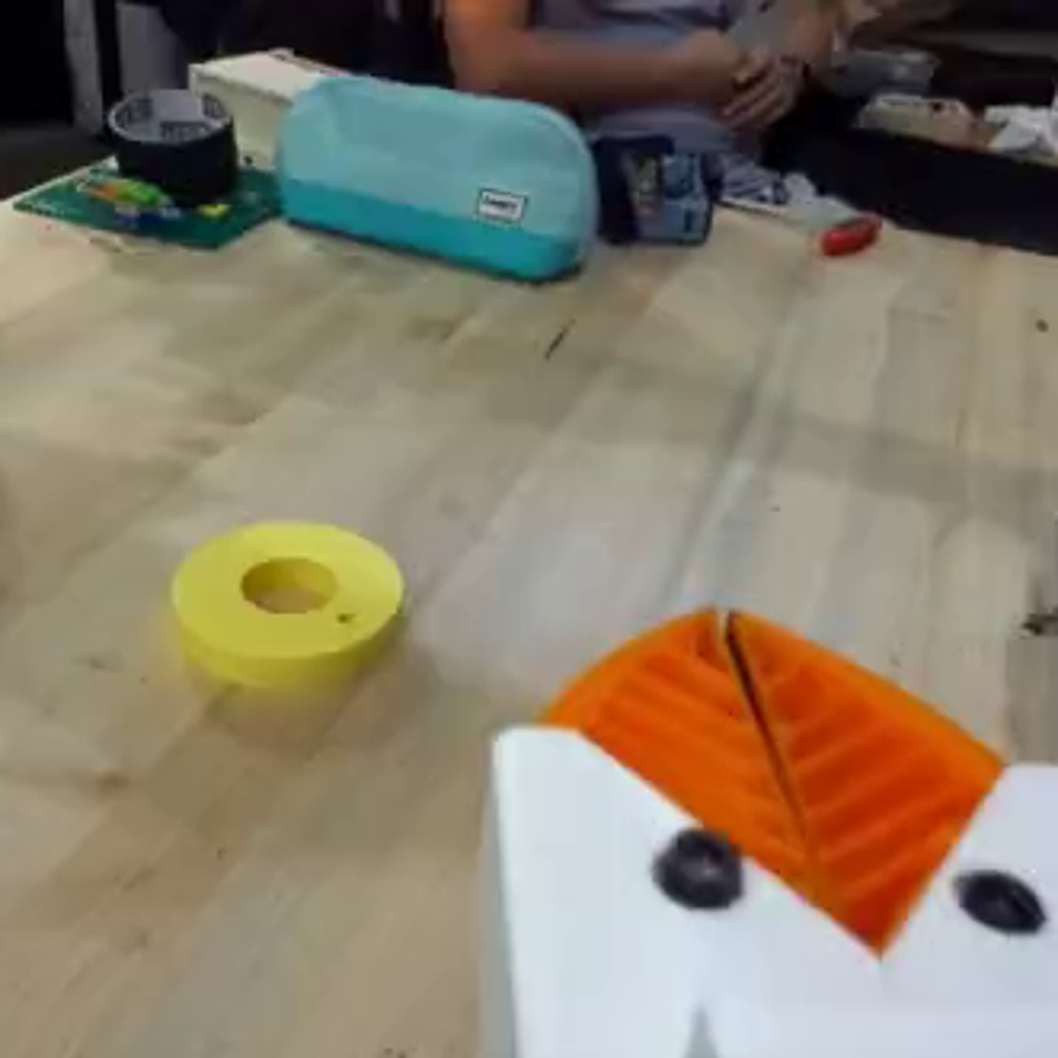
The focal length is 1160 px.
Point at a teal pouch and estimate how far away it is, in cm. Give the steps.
Pixel: (442, 174)
Opposite edges: (419, 250), (458, 95)
Size in the image = sqrt((458 - 419)^2 + (250 - 95)^2) = 160 px
Real size: about 10.1 cm
Distance = focal length * real size / size in the image = 1160 * 10.1 / 160 = 73.2 cm
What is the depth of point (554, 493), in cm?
54.9
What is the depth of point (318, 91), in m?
0.803
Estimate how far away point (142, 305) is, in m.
0.701
